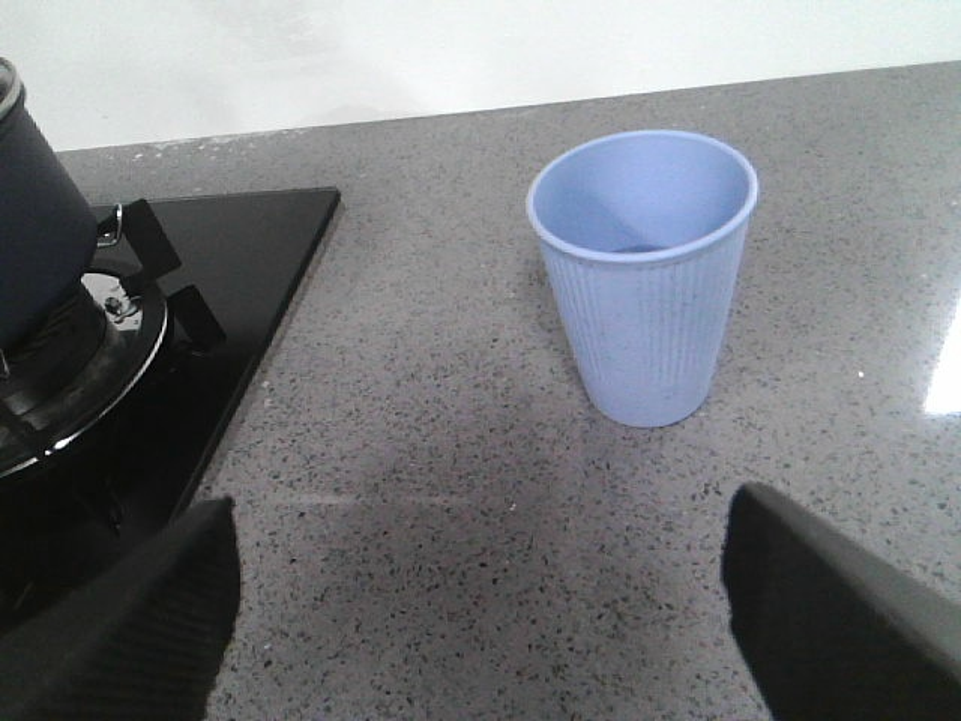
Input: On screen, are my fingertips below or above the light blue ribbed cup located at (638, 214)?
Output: Below.
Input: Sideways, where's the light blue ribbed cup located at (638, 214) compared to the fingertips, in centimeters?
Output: Right: 6.8cm.
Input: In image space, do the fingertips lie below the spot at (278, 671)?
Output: No.
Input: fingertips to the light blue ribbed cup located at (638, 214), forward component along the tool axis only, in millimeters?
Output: Approximately 217mm.
